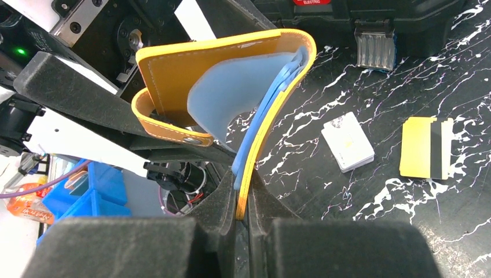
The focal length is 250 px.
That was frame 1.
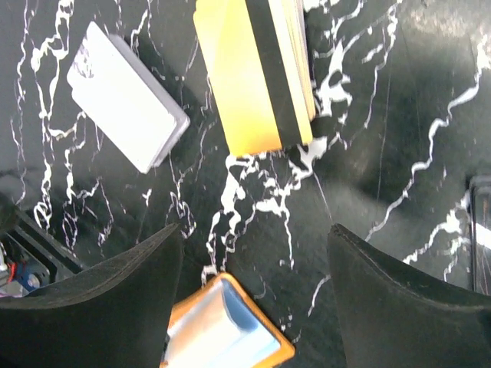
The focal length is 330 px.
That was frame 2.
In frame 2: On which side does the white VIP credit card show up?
left
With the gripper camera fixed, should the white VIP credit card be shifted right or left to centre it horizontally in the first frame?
left
